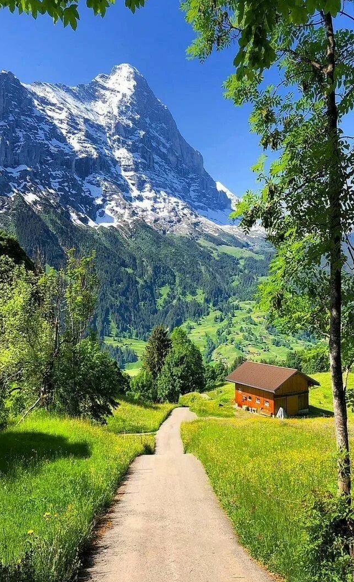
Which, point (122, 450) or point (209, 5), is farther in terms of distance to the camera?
point (122, 450)

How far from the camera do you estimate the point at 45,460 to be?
12.5 m

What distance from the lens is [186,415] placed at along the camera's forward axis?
157 ft

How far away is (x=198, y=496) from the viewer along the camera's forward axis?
11.0 metres

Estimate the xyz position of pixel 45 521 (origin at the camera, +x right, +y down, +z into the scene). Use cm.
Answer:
(-294, 512, 760)

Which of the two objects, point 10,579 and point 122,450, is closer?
point 10,579

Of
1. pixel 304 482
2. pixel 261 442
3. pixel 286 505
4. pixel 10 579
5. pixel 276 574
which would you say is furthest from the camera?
pixel 261 442

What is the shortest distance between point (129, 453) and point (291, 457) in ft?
24.1

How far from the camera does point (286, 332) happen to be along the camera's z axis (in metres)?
7.51

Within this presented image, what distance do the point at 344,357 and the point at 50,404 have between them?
18994 mm

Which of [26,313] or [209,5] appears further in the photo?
[26,313]

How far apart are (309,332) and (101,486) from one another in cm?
795

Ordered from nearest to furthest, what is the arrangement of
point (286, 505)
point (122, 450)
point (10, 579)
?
1. point (10, 579)
2. point (286, 505)
3. point (122, 450)

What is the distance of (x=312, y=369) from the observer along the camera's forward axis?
8052mm

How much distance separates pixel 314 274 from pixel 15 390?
2254 cm

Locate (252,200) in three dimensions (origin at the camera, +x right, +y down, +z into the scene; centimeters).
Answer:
(156, -187, 713)

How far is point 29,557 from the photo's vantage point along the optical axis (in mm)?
5688

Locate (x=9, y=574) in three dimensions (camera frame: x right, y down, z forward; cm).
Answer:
(-265, 447, 539)

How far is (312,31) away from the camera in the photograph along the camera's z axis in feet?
21.4

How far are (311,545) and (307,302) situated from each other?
13.3ft

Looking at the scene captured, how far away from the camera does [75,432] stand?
54.4ft

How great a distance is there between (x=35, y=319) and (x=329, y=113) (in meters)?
19.8

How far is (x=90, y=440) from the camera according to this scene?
1583 cm
